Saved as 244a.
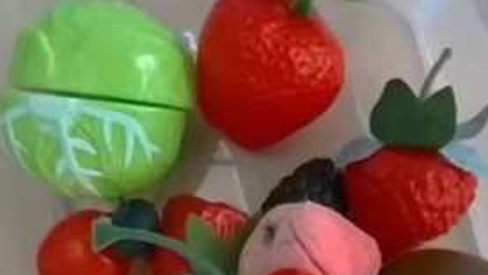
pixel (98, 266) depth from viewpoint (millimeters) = 141
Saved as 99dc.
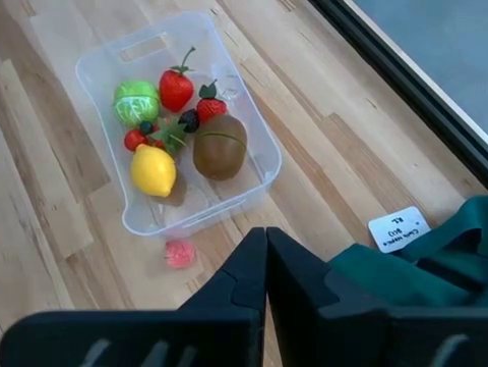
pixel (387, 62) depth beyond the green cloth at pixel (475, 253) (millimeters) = 80
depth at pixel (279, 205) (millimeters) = 359
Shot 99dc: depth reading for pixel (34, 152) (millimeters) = 379
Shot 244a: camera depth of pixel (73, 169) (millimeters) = 135
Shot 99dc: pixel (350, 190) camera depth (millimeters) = 365
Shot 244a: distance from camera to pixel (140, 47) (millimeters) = 140
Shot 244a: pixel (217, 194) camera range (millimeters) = 178
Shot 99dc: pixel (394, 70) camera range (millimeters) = 395
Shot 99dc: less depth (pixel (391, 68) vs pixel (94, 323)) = pixel (94, 323)
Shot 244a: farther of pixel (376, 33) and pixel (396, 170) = pixel (376, 33)
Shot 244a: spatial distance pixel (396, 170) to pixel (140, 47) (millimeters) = 68
